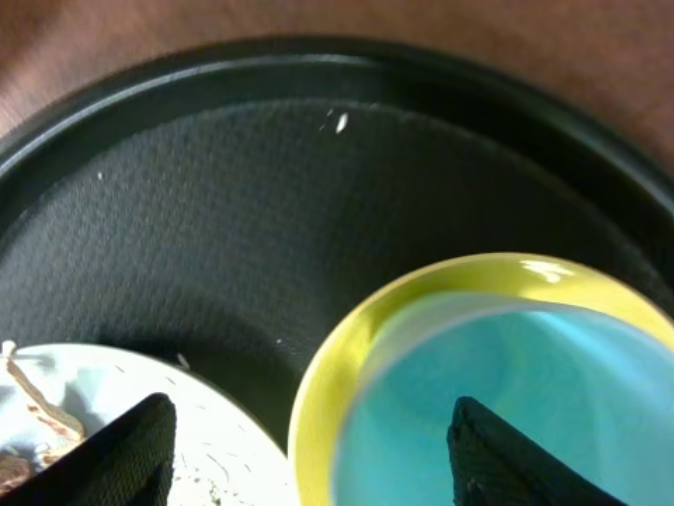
depth order the point at x=294, y=463 vs the point at x=629, y=180 - farther	point at x=629, y=180
lens-to-point at x=589, y=212 distance (centimetres)	17
the point at x=528, y=177 camera depth (centimetres)	17
the point at x=539, y=329 depth from viewpoint (centimetres)	15
the point at x=98, y=235 camera depth (centimetres)	18
the point at x=193, y=214 depth value (centimetres)	17
distance between the point at x=193, y=214 and the point at x=528, y=177 (centimetres)	13
